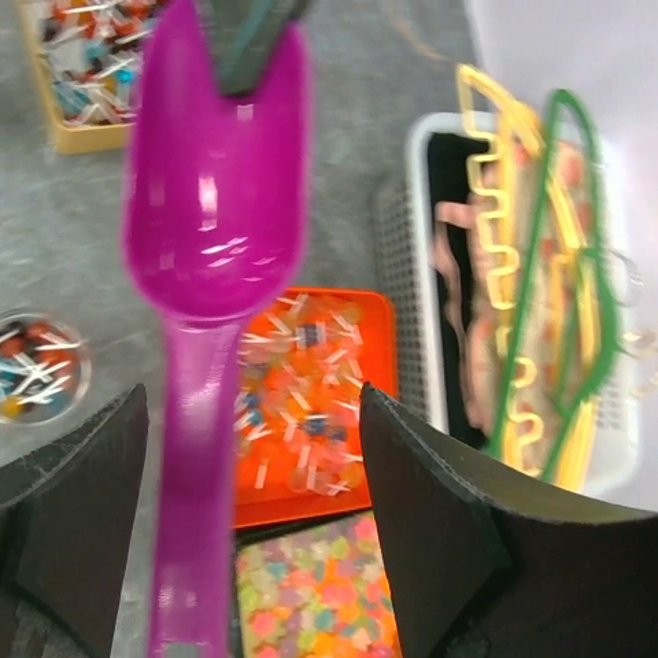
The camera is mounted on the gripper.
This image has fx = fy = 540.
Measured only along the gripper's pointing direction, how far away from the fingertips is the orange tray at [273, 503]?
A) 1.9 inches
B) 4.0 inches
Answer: B)
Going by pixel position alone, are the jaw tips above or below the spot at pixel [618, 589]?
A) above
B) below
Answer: A)
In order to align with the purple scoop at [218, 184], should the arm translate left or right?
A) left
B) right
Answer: A)
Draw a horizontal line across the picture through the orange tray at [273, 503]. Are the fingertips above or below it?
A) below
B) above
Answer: B)
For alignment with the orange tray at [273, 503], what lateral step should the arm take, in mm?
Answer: Right by 13 millimeters.
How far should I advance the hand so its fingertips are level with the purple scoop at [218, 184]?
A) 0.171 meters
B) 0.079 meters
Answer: B)
